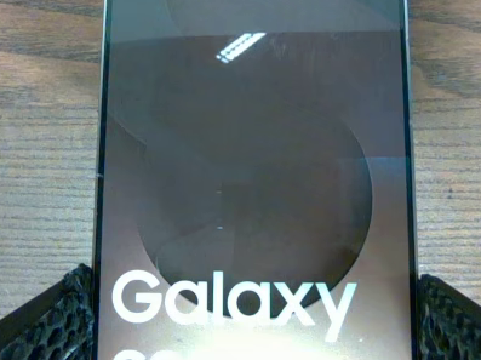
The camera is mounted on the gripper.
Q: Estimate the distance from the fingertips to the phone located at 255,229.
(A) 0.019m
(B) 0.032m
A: A
